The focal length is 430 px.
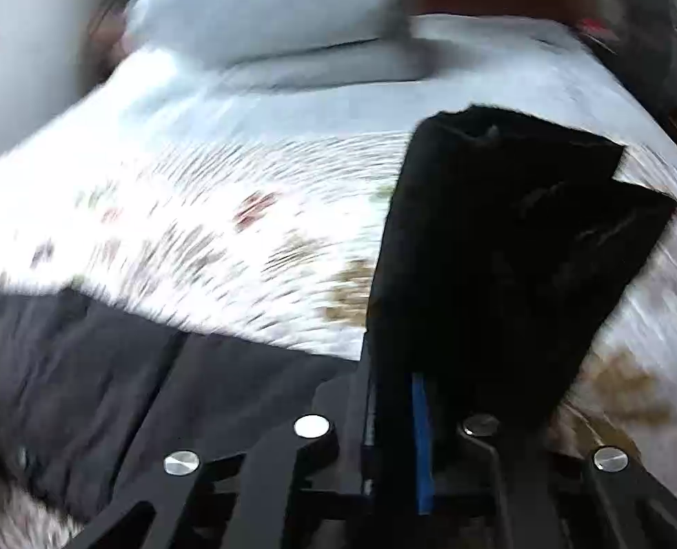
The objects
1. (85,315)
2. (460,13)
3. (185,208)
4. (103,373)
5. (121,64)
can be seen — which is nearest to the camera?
(103,373)

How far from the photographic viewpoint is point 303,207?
0.582 metres

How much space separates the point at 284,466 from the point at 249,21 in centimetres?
102.3

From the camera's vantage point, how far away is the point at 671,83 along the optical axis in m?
0.831

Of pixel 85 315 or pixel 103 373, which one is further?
pixel 85 315

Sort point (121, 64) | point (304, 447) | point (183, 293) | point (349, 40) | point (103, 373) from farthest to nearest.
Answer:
1. point (121, 64)
2. point (349, 40)
3. point (183, 293)
4. point (103, 373)
5. point (304, 447)

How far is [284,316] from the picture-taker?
42.3cm

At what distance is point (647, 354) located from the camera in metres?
0.295

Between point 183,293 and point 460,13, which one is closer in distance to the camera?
point 183,293

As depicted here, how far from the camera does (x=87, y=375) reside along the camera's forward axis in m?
0.308

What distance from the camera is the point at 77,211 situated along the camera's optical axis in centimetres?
68.4

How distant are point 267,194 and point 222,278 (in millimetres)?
188

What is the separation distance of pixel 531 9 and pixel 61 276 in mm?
1909

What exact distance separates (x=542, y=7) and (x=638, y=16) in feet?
1.962

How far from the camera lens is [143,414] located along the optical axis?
28.8 centimetres

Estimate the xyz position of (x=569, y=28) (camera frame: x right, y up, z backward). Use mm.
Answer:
(932, 1012, -1335)

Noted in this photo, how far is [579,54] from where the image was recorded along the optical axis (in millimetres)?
1027

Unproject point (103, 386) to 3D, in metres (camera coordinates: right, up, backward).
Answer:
(-0.193, -0.094, -0.299)

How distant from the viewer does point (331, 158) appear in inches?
26.69

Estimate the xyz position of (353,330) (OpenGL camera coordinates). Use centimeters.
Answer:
(1.3, -5.2, -39.4)

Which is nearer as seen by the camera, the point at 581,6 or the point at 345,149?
the point at 345,149

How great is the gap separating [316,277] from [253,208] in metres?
0.208

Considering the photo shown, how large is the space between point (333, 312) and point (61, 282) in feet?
1.390
